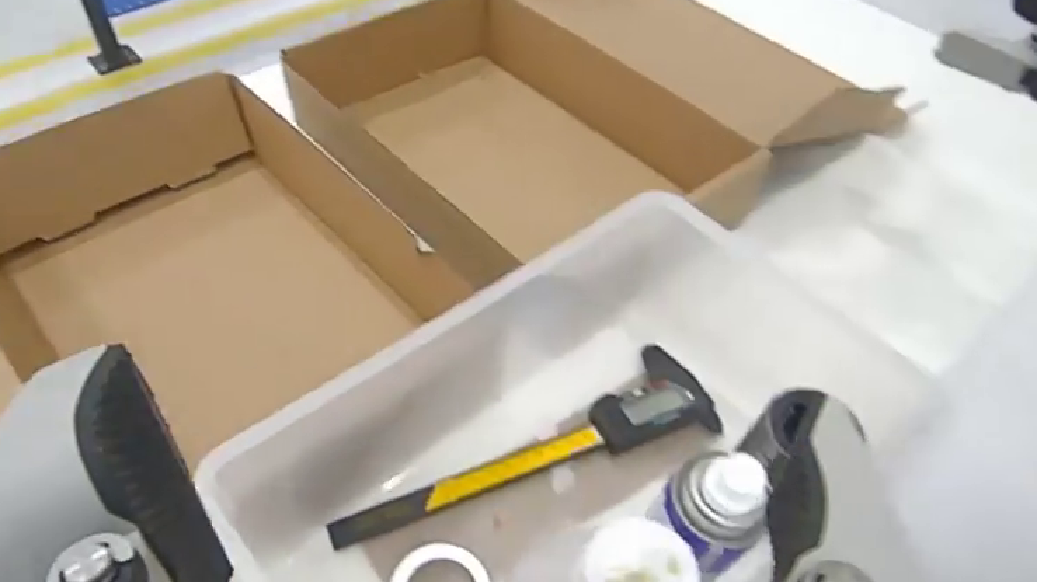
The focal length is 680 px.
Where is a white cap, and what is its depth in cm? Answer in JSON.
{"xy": [639, 571], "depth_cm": 16.5}
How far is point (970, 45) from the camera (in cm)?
35.8
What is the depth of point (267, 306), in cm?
44.9
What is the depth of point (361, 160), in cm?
50.0
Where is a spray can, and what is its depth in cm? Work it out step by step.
Pixel: (713, 499)
Edge pixels: (685, 463), (751, 544)
Span in the image = √((751 - 685)² + (544 - 463)²) = 104 px
True span ≈ 4.1 cm
Distance from the camera = focal length · true span / span in the image = 680 · 4.1 / 104 = 26.8 cm
